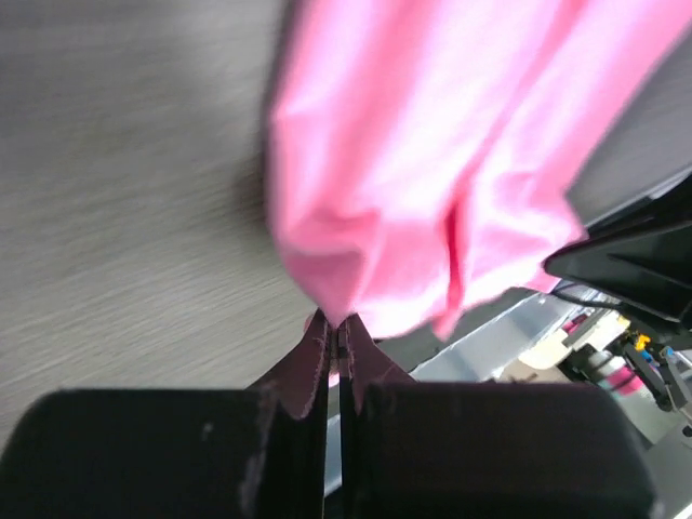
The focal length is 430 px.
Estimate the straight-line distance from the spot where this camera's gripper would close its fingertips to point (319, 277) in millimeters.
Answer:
16

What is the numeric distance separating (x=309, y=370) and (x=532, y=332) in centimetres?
79.1

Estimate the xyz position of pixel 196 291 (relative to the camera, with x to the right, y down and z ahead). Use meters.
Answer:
(-0.055, 0.011, 0.155)

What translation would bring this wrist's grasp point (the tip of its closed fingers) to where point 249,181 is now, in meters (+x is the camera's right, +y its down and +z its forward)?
(-0.027, -0.043, -0.018)

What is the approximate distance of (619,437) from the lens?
0.03m

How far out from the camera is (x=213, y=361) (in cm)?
19.9

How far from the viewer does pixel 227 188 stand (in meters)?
0.13

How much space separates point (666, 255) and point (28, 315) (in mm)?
310

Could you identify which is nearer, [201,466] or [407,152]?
[201,466]

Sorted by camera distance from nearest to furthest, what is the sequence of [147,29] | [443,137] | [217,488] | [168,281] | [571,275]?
1. [217,488]
2. [147,29]
3. [168,281]
4. [443,137]
5. [571,275]

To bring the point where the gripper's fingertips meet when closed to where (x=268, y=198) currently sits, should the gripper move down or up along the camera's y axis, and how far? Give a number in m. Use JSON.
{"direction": "up", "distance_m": 0.039}

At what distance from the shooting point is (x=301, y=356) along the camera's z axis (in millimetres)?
98

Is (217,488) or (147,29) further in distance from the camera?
(147,29)

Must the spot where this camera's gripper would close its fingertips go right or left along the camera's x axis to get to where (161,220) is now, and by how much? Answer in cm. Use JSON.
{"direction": "left", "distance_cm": 5.0}

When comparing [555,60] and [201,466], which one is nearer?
[201,466]

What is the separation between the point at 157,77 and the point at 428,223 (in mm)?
138

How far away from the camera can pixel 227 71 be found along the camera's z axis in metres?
0.10

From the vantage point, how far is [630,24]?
0.623 ft

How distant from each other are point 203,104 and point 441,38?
7.6 cm

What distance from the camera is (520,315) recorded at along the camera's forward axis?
57.6 cm

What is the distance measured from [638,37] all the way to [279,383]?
23.4 centimetres

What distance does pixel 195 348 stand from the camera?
0.18 meters

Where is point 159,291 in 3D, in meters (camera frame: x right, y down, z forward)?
(-0.064, 0.010, 0.143)

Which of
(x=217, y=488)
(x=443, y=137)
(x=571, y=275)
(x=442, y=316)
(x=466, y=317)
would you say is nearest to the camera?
(x=217, y=488)

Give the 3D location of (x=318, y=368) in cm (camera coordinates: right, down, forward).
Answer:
(-0.6, 2.3, 9.1)

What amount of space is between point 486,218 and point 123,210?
0.17m

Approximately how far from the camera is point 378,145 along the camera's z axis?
14.7 cm
